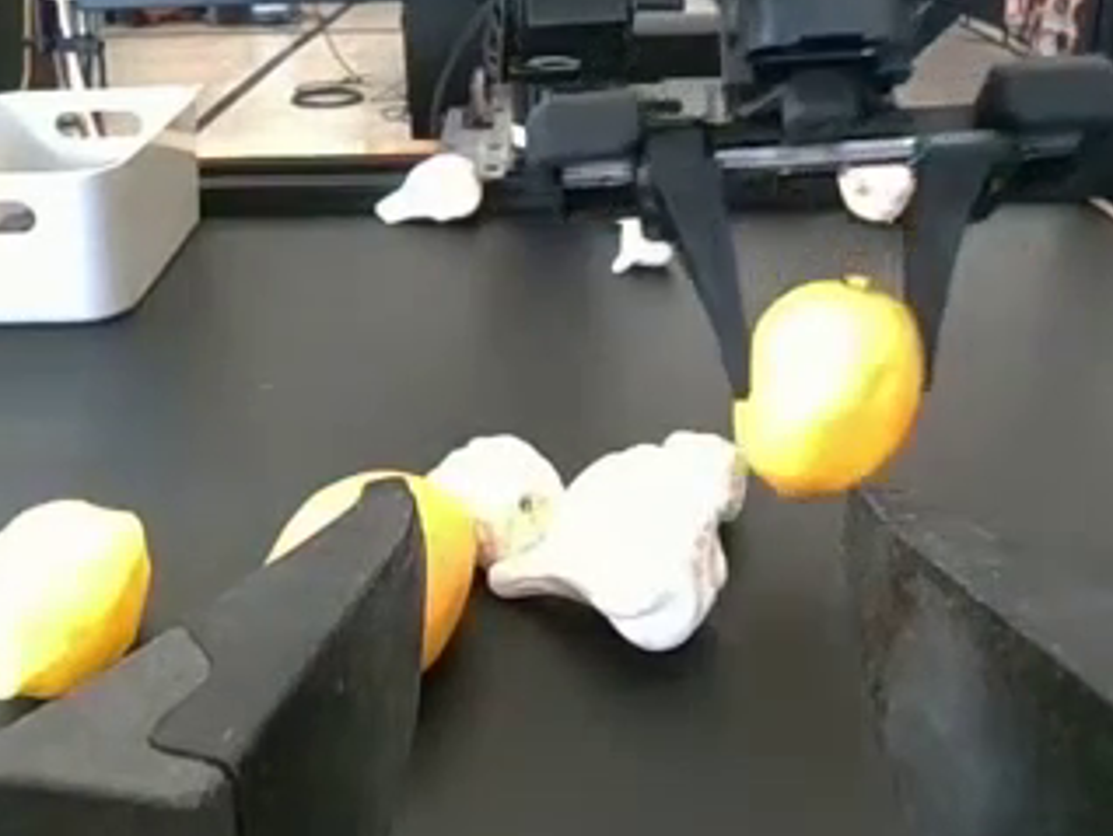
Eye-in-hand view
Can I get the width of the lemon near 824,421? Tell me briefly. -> The span of the lemon near 824,421 from edge to edge is 0.050 m.
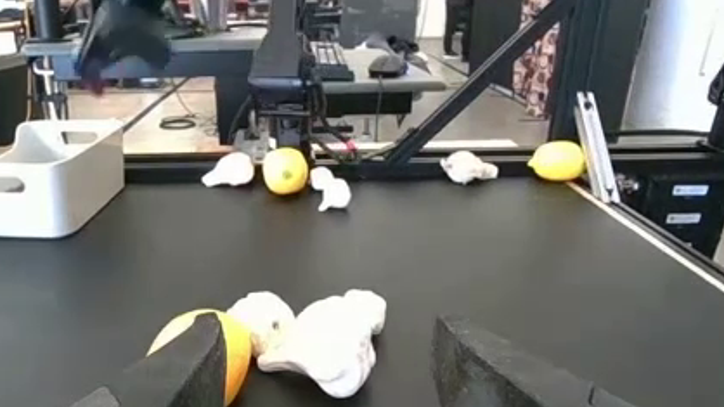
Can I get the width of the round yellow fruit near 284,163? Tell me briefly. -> The span of the round yellow fruit near 284,163 from edge to edge is 0.055 m.
